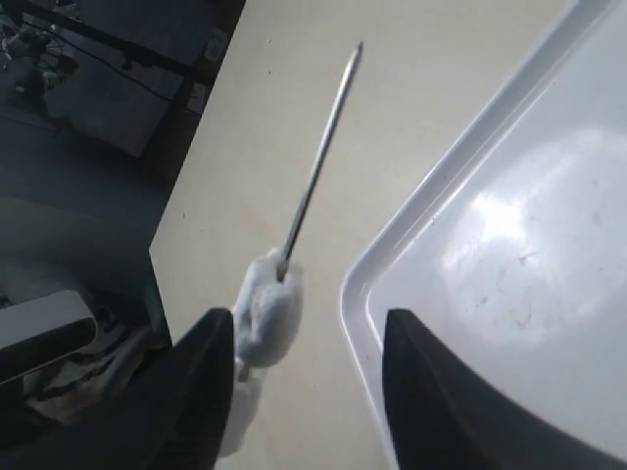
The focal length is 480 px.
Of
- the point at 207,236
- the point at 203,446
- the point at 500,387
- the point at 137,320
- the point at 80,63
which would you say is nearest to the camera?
the point at 203,446

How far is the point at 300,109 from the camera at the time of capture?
0.502m

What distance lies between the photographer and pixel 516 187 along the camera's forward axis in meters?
0.244

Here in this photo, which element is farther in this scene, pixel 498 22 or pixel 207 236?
pixel 207 236

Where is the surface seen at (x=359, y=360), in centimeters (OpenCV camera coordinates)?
(2.9, 9.0, 29.7)

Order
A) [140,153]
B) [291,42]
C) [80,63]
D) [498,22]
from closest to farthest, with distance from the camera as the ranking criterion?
[498,22]
[291,42]
[80,63]
[140,153]

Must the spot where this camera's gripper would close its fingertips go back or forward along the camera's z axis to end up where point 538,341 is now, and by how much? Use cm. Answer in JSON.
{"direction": "forward", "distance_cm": 9.2}

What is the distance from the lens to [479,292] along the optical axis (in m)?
0.245

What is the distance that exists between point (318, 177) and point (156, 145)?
1.490m

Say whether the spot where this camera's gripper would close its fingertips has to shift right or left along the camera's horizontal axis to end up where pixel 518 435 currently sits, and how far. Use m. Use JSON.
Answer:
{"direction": "right", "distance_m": 0.029}

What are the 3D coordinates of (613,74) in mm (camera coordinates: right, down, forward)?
(134, -62, 217)

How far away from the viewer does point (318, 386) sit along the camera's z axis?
338mm

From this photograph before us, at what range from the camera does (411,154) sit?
325 millimetres

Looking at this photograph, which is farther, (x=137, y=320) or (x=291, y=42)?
(x=137, y=320)

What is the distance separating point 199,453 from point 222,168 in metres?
0.599

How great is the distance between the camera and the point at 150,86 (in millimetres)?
1598

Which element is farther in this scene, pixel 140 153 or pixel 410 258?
pixel 140 153

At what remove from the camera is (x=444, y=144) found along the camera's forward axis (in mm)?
300

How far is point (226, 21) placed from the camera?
65.24 inches

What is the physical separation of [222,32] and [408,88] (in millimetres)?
1453

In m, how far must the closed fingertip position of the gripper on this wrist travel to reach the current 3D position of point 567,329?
0.136

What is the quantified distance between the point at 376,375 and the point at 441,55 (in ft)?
0.700

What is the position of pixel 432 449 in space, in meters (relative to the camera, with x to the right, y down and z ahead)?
(0.020, 0.039, 0.081)

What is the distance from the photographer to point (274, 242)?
462 millimetres

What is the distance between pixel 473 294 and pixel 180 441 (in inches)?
7.94

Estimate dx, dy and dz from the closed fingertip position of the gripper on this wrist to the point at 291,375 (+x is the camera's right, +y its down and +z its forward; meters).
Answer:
(-0.015, 0.092, 0.252)

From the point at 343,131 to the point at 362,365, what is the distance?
20.1 centimetres
